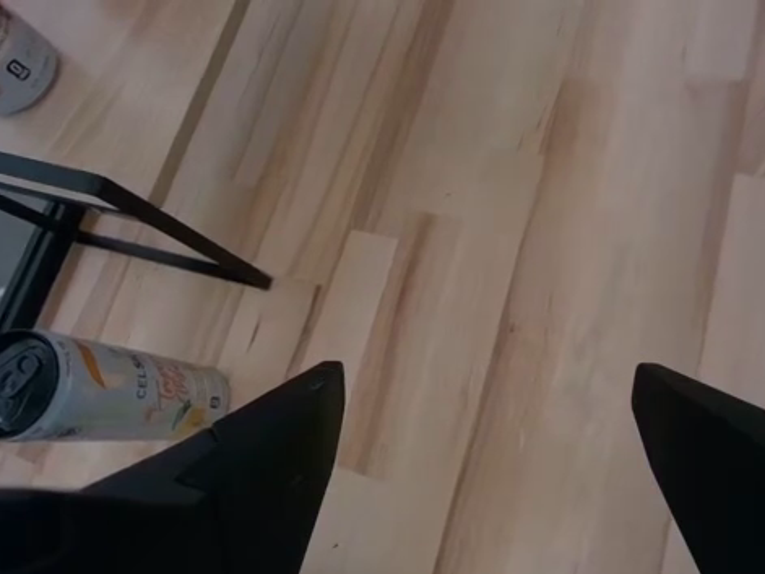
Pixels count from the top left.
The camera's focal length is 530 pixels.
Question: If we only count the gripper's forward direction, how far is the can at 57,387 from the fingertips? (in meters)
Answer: 0.129 m

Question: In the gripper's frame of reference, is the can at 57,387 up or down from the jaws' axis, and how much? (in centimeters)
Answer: Down: 7.4 cm

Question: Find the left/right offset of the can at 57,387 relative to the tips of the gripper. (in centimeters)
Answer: Left: 20.2 cm

